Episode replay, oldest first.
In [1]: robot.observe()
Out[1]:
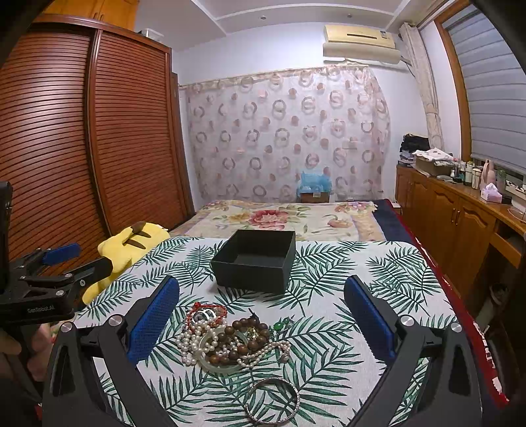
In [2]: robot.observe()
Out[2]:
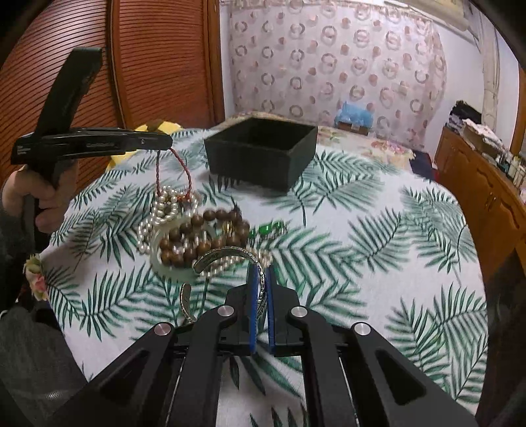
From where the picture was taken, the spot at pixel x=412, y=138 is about 1505 mm away.
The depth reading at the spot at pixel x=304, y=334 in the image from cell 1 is 240 mm.
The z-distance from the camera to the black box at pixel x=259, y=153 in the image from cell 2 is 230 mm.
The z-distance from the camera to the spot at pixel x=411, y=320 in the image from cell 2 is 123 mm.
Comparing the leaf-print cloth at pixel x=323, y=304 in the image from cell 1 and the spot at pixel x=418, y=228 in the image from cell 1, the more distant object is the spot at pixel x=418, y=228 in the image from cell 1.
